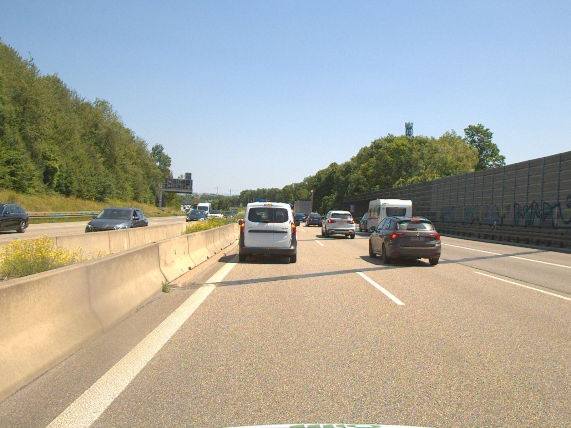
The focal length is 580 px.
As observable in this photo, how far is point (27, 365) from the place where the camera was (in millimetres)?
5047

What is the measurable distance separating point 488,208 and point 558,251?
657 inches

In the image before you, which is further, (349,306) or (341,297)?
(341,297)

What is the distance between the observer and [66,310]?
6.24 m

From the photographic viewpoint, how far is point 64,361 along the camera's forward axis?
5.74 meters

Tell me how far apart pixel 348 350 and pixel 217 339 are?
156cm

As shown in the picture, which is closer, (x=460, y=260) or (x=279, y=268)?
(x=279, y=268)

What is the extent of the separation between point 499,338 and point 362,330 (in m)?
1.73

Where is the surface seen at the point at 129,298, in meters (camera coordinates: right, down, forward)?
(-2.30, 1.19, 8.58)

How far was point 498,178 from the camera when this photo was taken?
4063 cm

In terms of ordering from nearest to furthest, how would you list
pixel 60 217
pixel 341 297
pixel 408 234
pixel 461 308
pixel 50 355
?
pixel 50 355 < pixel 461 308 < pixel 341 297 < pixel 408 234 < pixel 60 217

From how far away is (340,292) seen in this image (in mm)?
11171

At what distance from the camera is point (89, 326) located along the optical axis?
6646mm

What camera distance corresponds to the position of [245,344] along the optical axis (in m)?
6.73

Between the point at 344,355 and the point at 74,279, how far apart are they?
123 inches

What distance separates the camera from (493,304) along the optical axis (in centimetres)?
982

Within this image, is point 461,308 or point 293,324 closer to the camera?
point 293,324

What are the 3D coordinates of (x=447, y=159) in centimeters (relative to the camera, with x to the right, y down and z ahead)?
(2101, -672, 7411)

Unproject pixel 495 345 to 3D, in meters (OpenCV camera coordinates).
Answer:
(2.49, 1.49, 6.76)

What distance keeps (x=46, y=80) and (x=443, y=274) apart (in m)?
71.3

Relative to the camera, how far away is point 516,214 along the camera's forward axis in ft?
122

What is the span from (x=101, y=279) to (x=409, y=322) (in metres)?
4.21

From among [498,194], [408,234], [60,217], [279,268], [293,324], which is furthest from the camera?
[60,217]
